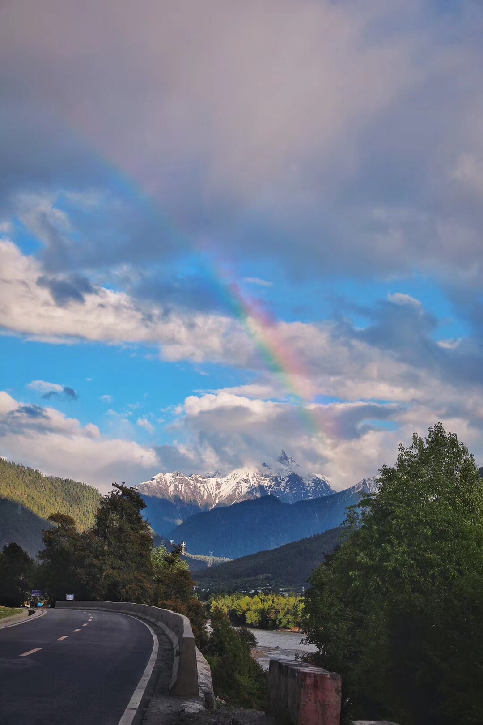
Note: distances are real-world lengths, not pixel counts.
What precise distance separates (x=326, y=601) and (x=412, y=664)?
2938 centimetres

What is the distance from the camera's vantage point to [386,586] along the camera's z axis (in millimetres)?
39656

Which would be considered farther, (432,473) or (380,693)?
(432,473)

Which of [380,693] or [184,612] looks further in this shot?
[184,612]

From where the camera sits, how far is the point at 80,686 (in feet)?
41.1

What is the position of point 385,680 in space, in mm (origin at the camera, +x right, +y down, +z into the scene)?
(6195, 13671, 27812)

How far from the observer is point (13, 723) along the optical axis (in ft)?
29.7

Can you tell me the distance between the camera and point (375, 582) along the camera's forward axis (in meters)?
41.0

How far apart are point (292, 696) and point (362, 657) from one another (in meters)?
34.0

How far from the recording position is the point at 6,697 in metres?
10.9

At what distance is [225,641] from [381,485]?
33.1 meters

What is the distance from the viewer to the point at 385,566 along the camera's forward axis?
3931 centimetres

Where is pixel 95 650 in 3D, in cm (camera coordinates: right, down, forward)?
(-440, 872, 1953)

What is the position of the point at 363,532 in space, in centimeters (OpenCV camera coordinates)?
(850, 1182, 4484)

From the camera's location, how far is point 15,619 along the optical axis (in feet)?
104

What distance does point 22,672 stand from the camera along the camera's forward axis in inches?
534

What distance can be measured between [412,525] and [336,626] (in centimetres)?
1307

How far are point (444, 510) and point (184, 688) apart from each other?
32.1 m

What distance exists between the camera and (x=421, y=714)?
25422 mm

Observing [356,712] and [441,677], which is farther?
[356,712]

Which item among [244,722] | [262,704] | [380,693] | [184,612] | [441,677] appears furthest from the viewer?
[184,612]

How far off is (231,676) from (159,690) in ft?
178

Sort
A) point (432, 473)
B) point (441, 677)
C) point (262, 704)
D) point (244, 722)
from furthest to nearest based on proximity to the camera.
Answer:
point (262, 704) > point (432, 473) > point (441, 677) > point (244, 722)
